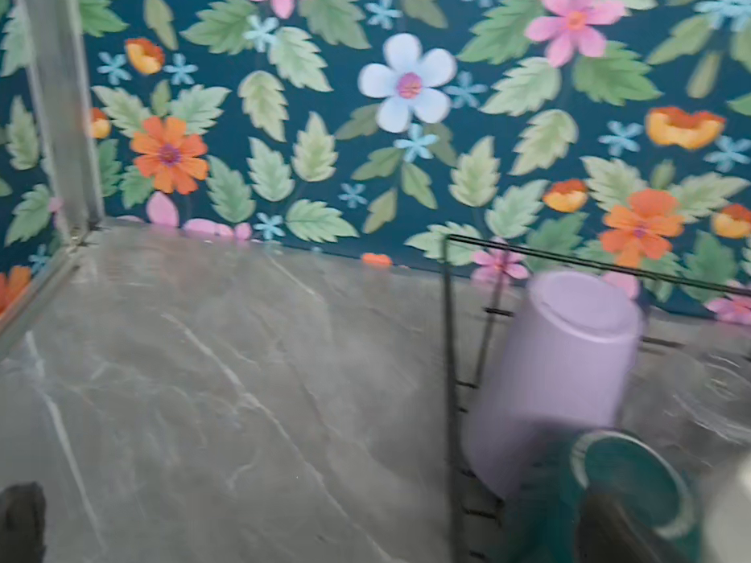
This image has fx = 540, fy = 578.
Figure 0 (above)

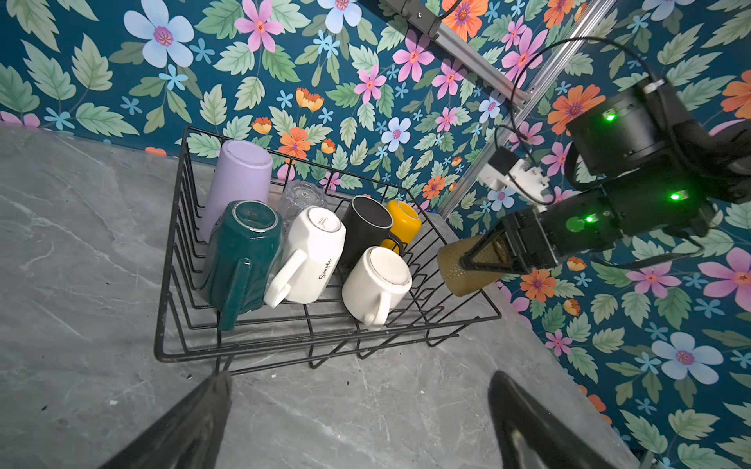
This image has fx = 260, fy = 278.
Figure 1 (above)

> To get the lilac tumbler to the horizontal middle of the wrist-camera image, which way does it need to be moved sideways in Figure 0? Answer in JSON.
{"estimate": "left"}
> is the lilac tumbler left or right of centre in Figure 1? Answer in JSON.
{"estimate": "left"}
